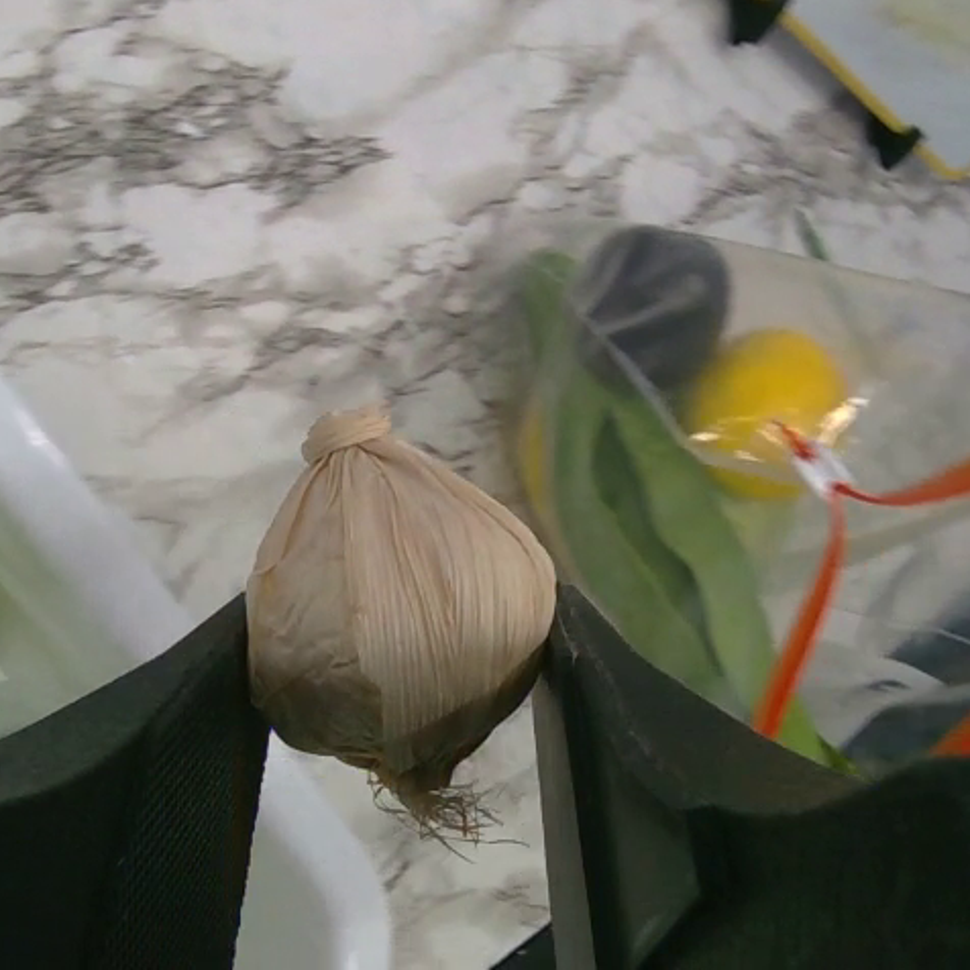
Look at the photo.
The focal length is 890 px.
- For this photo, is the yellow fruit near [773, 384] or the beige garlic bulb closer to the camera?
- the beige garlic bulb
- To pick up the beige garlic bulb, how wide is it across in cm?
- 4 cm
- Let me check the distance from the yellow fruit near [773, 384] to the beige garlic bulb near [400, 583]. [cm]
- 27 cm
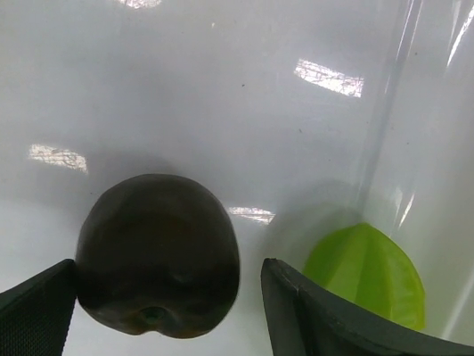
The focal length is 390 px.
- To pick up the dark brown wrinkly toy fruit, how wide is it across in cm?
- 6 cm
